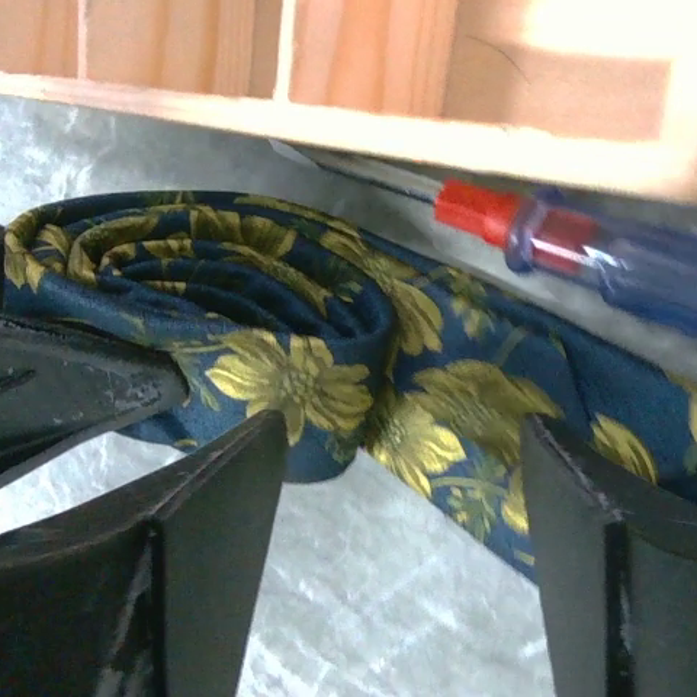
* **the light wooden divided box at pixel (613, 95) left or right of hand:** Right
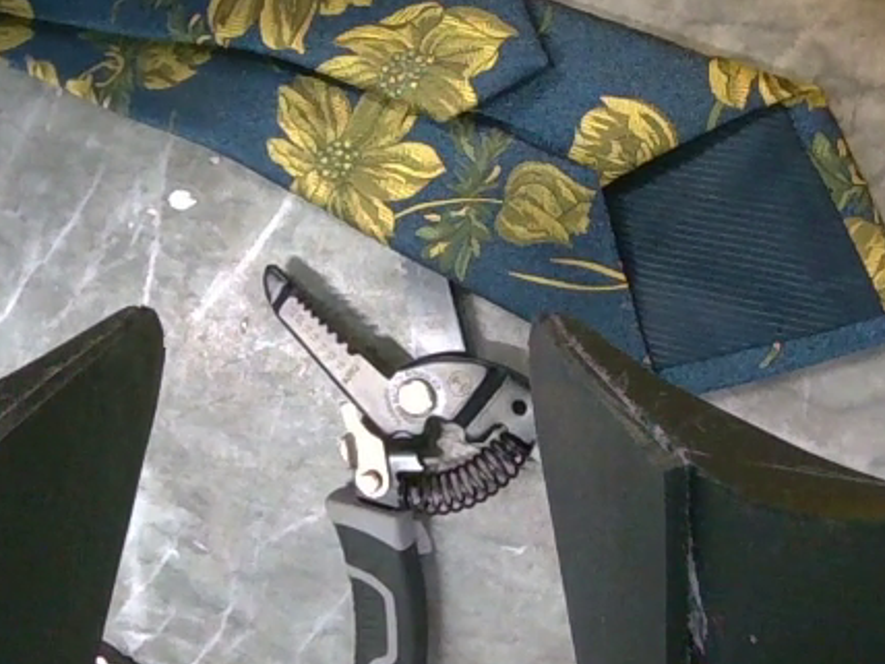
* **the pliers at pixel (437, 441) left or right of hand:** Right
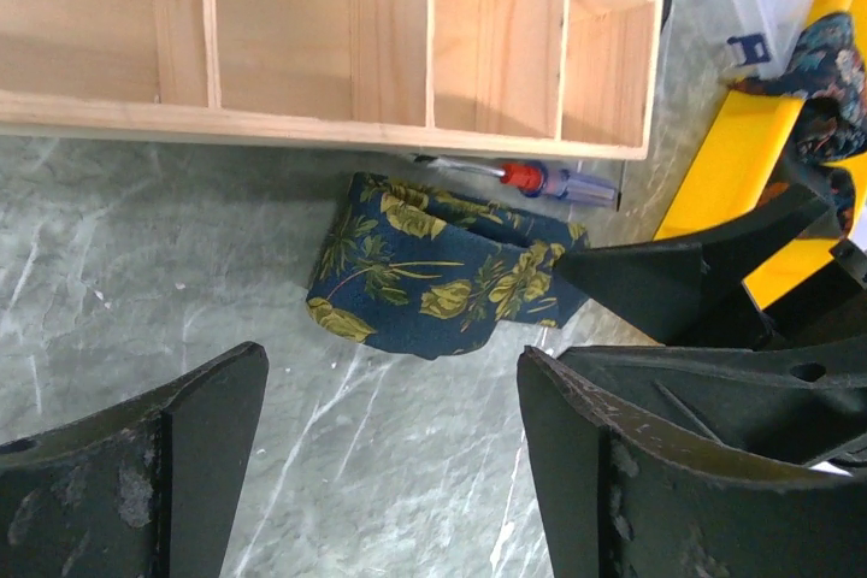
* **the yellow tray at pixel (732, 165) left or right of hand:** Right
